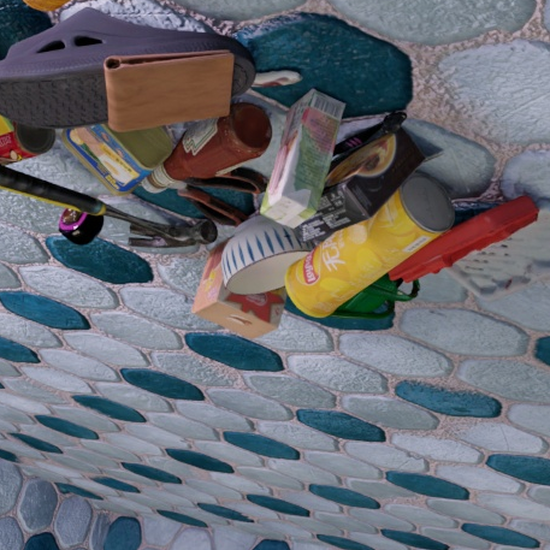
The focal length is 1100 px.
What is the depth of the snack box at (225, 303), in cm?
142.1
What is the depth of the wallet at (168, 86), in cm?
100.2
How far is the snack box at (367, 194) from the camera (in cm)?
108.6
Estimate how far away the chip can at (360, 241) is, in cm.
118.0
